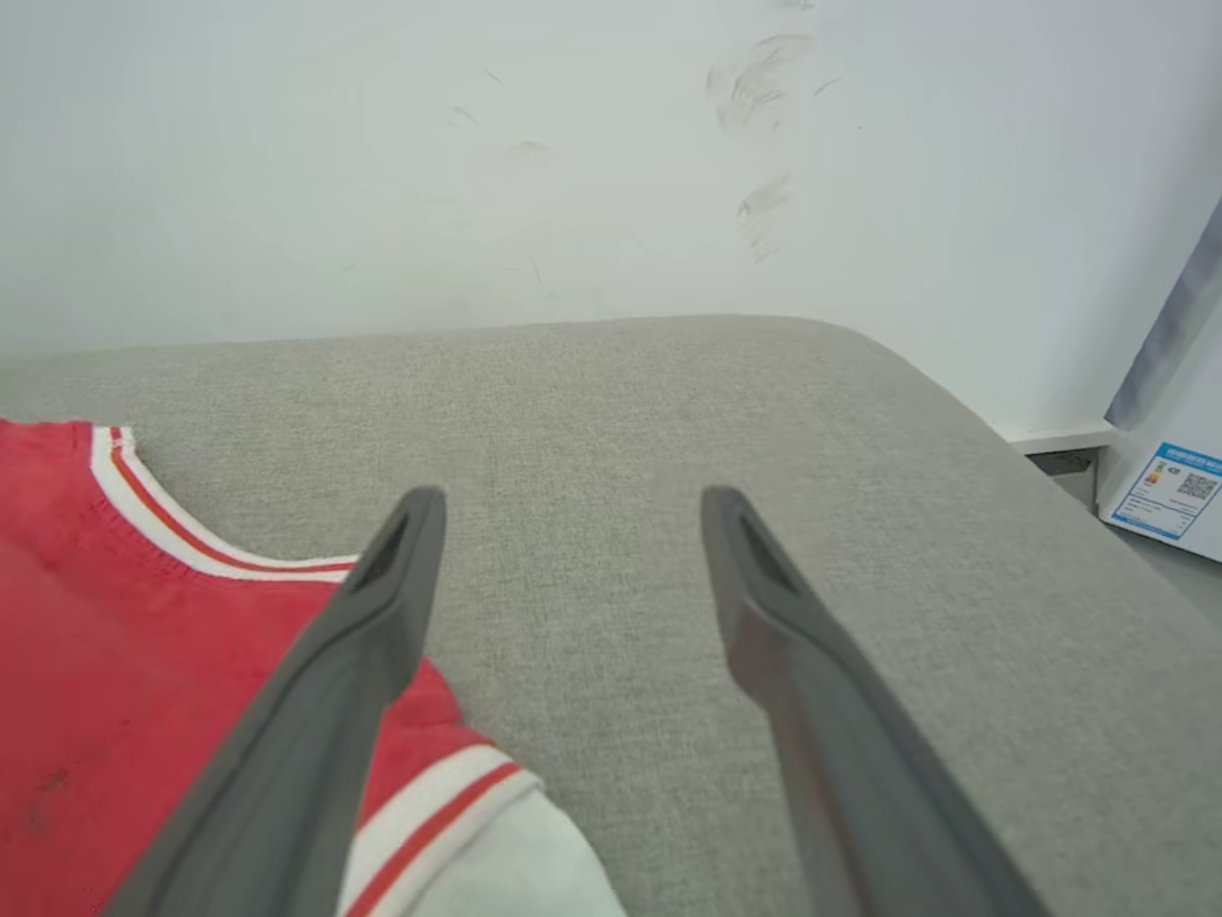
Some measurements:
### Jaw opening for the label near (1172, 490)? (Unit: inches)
3.0 inches

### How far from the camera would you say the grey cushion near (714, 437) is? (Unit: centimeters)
29.5 centimeters

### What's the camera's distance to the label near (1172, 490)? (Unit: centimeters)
68.4 centimeters

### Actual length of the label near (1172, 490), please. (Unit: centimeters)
10.8 centimeters

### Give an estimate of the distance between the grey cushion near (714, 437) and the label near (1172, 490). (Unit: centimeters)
71.4 centimeters

